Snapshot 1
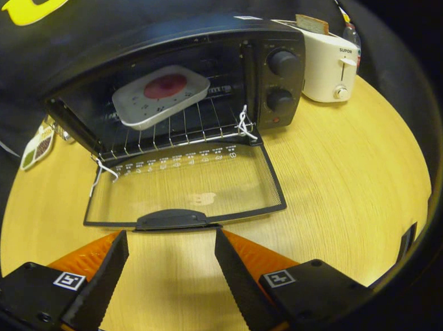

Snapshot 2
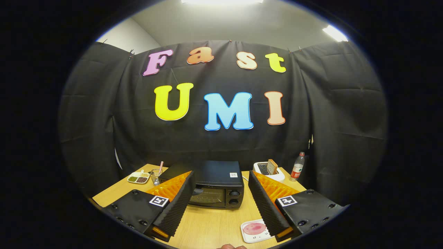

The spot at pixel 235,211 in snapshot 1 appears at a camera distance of 0.219 metres.
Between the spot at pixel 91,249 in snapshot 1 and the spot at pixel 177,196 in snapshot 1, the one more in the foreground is the spot at pixel 91,249 in snapshot 1.
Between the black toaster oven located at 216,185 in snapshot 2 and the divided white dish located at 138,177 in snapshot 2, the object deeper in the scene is the divided white dish.
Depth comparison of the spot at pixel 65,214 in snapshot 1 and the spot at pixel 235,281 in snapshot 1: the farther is the spot at pixel 65,214 in snapshot 1.
